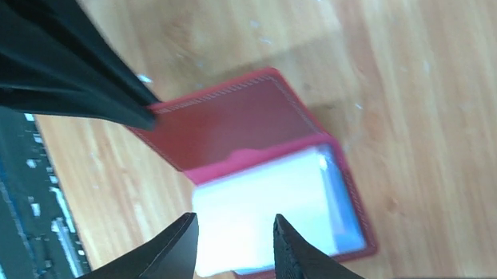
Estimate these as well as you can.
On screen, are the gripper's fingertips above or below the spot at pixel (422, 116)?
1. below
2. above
1

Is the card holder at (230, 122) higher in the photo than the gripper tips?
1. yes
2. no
1

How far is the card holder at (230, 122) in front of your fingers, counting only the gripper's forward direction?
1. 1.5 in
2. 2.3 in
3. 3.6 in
2

